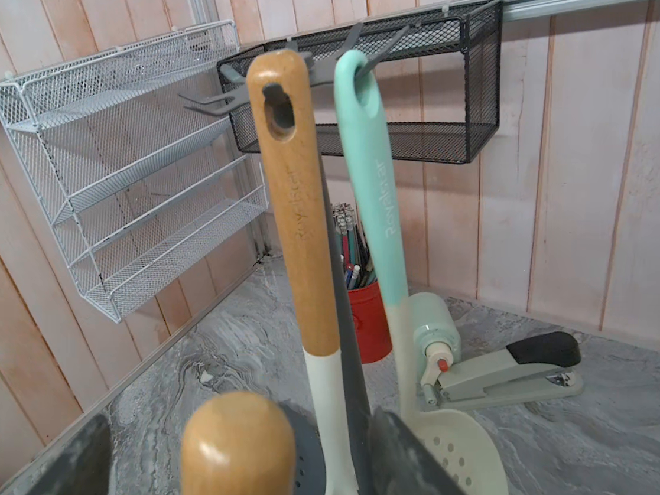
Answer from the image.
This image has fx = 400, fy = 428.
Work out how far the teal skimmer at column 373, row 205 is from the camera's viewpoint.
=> 170 mm
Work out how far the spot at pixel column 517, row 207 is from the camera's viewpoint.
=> 594 mm
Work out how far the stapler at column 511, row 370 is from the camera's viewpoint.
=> 492 mm
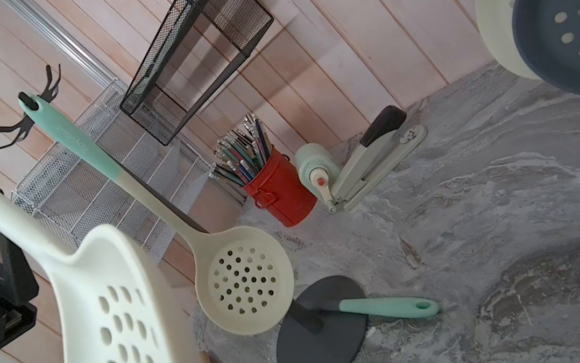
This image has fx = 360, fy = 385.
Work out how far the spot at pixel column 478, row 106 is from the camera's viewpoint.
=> 528 mm
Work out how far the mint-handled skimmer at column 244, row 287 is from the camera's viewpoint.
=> 375 mm
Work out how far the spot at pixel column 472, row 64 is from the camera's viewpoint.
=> 617 mm
